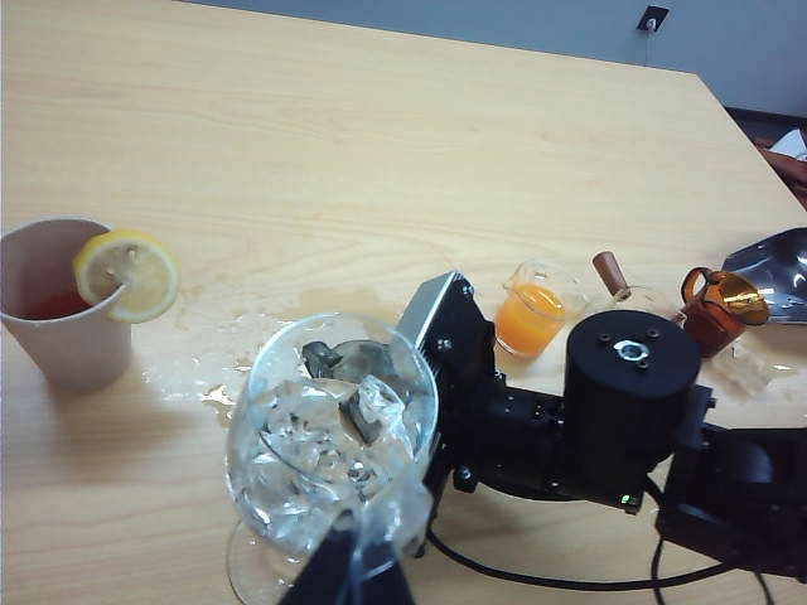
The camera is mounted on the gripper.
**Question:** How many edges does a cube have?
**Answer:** Twelve edges

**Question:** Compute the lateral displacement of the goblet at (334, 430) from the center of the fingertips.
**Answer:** 0.8 inches left or so.

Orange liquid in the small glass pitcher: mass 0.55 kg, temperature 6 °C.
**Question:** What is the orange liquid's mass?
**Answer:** 0.55 kg

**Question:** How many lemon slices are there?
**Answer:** There is one lemon slice.

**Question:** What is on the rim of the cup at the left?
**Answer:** A lemon slice

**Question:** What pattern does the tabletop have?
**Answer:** The tabletop has a light wood grain pattern.

